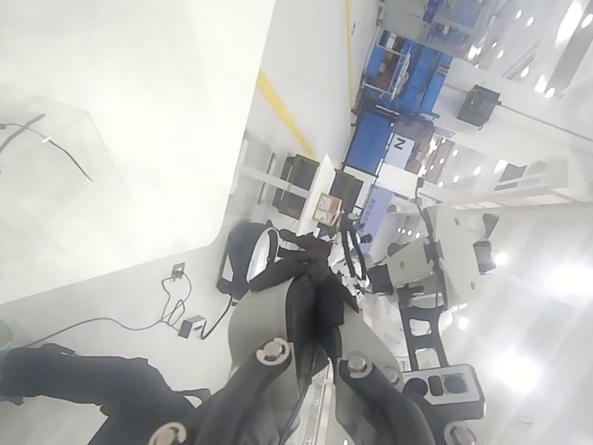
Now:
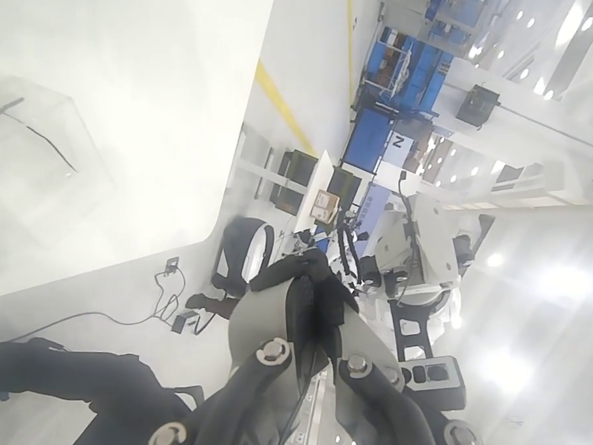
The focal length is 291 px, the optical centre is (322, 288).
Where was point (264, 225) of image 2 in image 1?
[267, 229]
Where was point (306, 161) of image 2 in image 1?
[308, 165]
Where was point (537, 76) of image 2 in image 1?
[538, 74]
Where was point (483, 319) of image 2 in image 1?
[490, 319]
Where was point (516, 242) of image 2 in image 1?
[521, 241]
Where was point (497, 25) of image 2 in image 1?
[496, 26]
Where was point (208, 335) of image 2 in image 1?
[214, 339]
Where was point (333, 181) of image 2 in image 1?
[335, 184]
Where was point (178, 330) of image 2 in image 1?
[185, 335]
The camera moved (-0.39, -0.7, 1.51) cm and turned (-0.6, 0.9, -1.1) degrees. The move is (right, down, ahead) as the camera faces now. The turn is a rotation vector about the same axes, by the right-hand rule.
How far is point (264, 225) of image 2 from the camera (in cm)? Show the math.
In image 1: (267, 229)
Lens distortion: small
With the camera's turn undone = (267, 229) rotated by (0.6, -0.9, 1.1) degrees = (263, 225)
Disparity in x = 263 - 264 = -1 px, too small to triangulate
Depth by eye ≈ 233.5 cm
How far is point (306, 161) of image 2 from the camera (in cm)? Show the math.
In image 1: (308, 165)
Lens distortion: small
With the camera's turn undone = (308, 165) rotated by (0.6, -0.9, 1.1) degrees = (306, 161)
Disparity in x = 306 - 306 = 0 px, too small to triangulate
Depth by eye ≈ 289.0 cm
